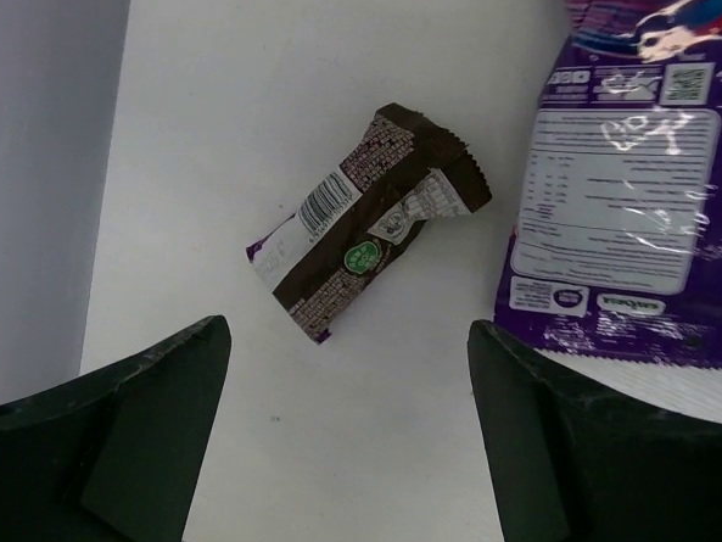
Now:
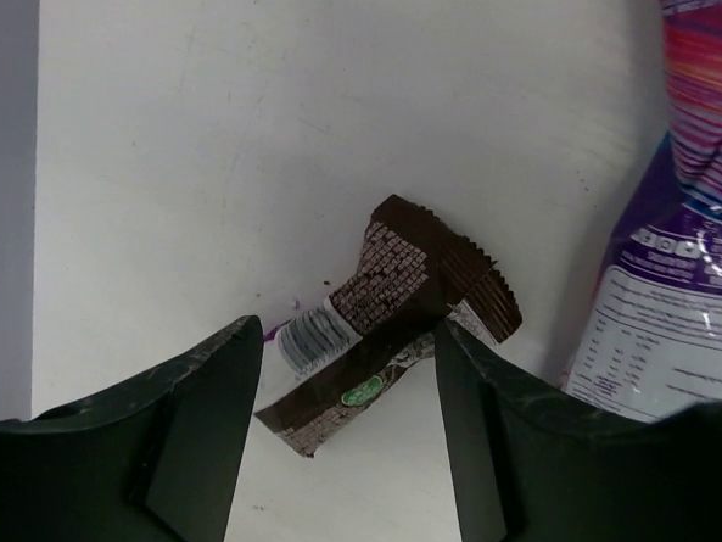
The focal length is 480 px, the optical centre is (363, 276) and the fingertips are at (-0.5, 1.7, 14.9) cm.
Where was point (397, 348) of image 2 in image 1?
[388, 203]
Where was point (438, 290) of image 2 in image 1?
[421, 159]
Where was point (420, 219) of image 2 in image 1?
[412, 118]
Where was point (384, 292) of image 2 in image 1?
[379, 157]
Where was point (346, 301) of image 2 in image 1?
[351, 164]
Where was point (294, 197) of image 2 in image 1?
[313, 118]
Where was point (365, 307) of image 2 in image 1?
[365, 167]
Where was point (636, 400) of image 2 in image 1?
[567, 216]
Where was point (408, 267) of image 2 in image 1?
[399, 140]
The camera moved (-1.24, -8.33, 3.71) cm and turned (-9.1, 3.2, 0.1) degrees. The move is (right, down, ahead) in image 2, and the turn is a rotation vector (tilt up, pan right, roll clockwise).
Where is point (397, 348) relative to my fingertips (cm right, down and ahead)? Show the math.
Same point in image 1: (388, 203)
Lens distortion: small
With the camera's turn undone = (388, 203) rotated by (9.1, -3.2, -0.1) degrees = (361, 122)
Disparity in y = 122 - 348 = -226 px
Pixels from centre = 122 - 276 = -154 px
Depth = (focal length * move down - pixels from centre * move ahead) / disparity = (480 * (-8.33) - (-154) * 3.71) / (-226) = (-3998.4 - (-571.34)) / (-226) = -3427.06 / (-226) = 15.2 cm
Right of the camera = (x - centre x) * depth / focal length = (397 - 363) * 15.2 / 480 = 1.1 cm
Down from the camera = (y - centre y) * depth / focal length = (348 - 276) * 15.2 / 480 = 2.3 cm
Offset = (right, down, depth) - fingertips = (1.1, 2.3, 15.2) - (-0.5, 1.7, 14.9) = (1.6, 0.6, 0.3) cm
Is that point where the fingertips would close? yes
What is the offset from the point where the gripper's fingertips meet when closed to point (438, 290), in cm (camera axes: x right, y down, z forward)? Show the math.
Same point in image 1: (421, 159)
Lens distortion: small
With the camera's turn undone = (421, 159) rotated by (9.1, -3.2, -0.1) degrees = (396, 75)
Disparity in y = 75 - 290 = -215 px
Pixels from centre = 75 - 276 = -201 px
Depth = (focal length * move down - pixels from centre * move ahead) / disparity = (480 * (-8.33) - (-201) * 3.71) / (-215) = (-3998.4 - (-745.71)) / (-215) = -3252.69 / (-215) = 15.1 cm
Right of the camera = (x - centre x) * depth / focal length = (438 - 363) * 15.1 / 480 = 2.4 cm
Down from the camera = (y - centre y) * depth / focal length = (290 - 276) * 15.1 / 480 = 0.4 cm
Offset = (right, down, depth) - fingertips = (2.4, 0.4, 15.1) - (-0.5, 1.7, 14.9) = (2.9, -1.3, 0.2) cm
Is that point where the fingertips would close? maybe
